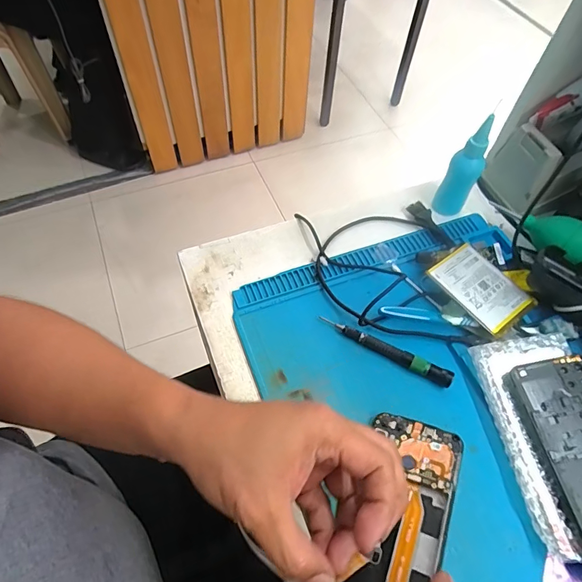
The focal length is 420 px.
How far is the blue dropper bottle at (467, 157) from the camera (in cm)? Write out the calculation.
Opposite edges: (495, 109), (441, 216)
Real size parallel to the image plane ≈ 13.2 cm
Size in the image = √((495 − 441)² + (216 − 109)²) = 120 px
Distance from the camera = focal length × real size / size in the image = 420 × 13.2 / 120 = 46.2 cm
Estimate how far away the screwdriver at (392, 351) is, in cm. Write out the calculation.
Opposite edges: (321, 317), (452, 382)
Real size parallel to the image plane ≈ 13.8 cm
Size in the image = √((452 − 321)² + (382 − 317)²) = 146 px
Distance from the camera = focal length × real size / size in the image = 420 × 13.8 / 146 = 39.7 cm
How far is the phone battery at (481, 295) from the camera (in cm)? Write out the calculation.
Opposite edges: (446, 256), (515, 321)
Real size parallel to the image plane ≈ 9.4 cm
Size in the image = √((515 − 446)² + (321 − 256)²) = 95 px
Distance from the camera = focal length × real size / size in the image = 420 × 9.4 / 95 = 41.6 cm
